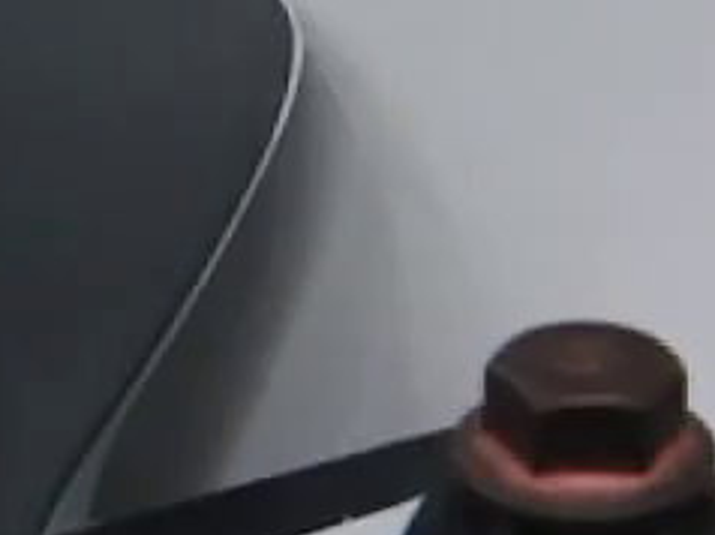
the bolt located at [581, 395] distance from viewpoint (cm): 10
